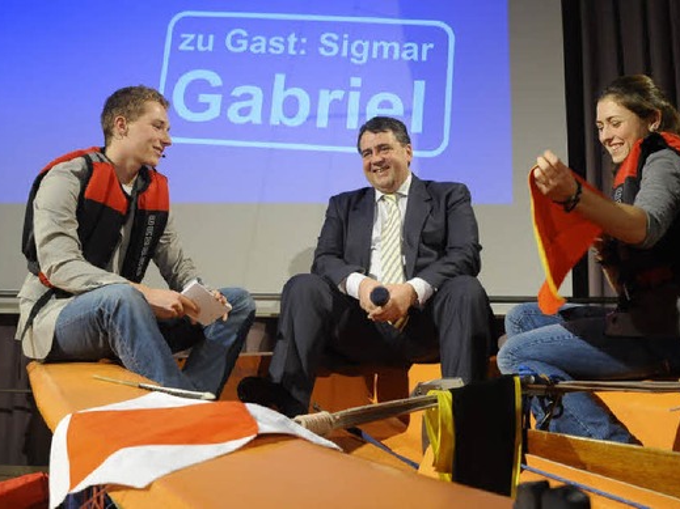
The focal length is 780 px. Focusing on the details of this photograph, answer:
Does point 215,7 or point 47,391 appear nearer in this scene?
point 47,391

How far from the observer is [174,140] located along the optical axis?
308 centimetres

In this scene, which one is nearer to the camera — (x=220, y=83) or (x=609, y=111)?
(x=609, y=111)

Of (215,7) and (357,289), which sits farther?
(215,7)

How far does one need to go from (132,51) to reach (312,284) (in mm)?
1624

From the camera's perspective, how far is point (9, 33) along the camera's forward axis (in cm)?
324

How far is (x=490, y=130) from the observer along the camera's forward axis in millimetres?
3168

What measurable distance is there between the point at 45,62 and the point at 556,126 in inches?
83.2

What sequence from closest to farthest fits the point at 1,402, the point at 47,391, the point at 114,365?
the point at 47,391
the point at 114,365
the point at 1,402

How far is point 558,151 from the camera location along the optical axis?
315cm

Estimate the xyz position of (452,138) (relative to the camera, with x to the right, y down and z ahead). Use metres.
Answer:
(0.46, -0.47, 3.13)

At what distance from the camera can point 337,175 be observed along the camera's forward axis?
306 centimetres

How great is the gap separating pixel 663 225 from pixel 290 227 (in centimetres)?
177

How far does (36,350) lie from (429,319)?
1.02 metres

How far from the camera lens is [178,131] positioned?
309cm

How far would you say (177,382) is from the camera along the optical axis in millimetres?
1717

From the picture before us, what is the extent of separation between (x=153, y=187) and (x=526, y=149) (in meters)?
1.61

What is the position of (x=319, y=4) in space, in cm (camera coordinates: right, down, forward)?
(-9, -106, 328)

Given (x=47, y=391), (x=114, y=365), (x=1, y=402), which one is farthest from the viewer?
(x=1, y=402)

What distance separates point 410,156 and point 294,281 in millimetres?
675

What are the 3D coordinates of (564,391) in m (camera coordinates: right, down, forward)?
(0.37, 0.23, 1.27)

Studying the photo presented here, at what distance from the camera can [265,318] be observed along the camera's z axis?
3.08 m

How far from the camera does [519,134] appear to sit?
10.5ft
